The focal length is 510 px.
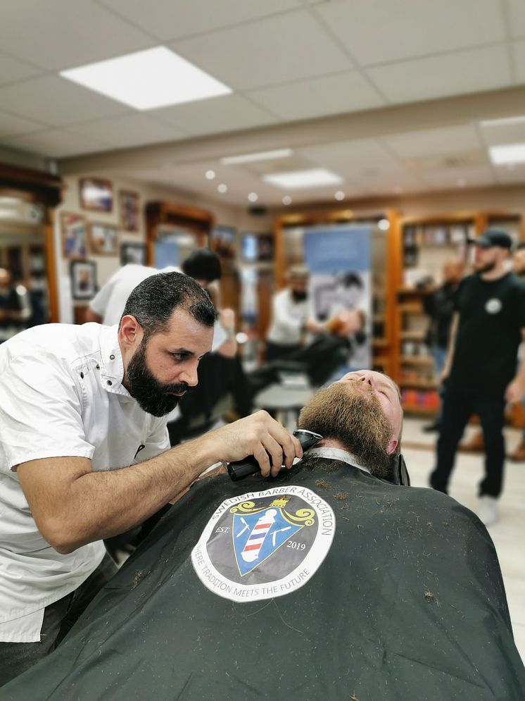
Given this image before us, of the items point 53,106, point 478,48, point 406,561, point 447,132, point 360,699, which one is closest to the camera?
point 360,699

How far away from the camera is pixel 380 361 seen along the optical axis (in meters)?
6.33

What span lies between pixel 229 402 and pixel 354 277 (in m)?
3.06

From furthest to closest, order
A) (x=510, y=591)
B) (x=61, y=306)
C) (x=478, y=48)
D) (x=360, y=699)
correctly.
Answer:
(x=61, y=306) → (x=478, y=48) → (x=510, y=591) → (x=360, y=699)

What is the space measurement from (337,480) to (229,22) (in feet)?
6.90

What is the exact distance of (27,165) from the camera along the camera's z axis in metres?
4.54

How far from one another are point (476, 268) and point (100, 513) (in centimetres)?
261

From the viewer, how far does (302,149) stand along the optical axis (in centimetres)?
443

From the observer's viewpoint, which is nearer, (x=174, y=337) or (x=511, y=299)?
(x=174, y=337)

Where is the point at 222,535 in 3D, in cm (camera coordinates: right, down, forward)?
(-8, 39, 108)

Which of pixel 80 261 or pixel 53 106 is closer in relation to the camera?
pixel 53 106

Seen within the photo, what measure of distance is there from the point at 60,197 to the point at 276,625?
471 centimetres

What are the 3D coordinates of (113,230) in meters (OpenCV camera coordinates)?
(-1.60, -1.29, 5.52)

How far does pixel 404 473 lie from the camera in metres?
1.40

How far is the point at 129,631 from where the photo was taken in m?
0.95

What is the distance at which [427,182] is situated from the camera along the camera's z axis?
604 centimetres

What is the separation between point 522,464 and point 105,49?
161 inches

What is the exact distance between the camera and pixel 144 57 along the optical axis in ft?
8.82

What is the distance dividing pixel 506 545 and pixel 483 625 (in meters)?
2.07

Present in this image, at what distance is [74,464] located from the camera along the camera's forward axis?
99cm

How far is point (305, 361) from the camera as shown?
4.07 m

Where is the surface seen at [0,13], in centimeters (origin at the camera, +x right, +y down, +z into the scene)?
(-112, -144, 219)

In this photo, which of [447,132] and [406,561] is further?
[447,132]
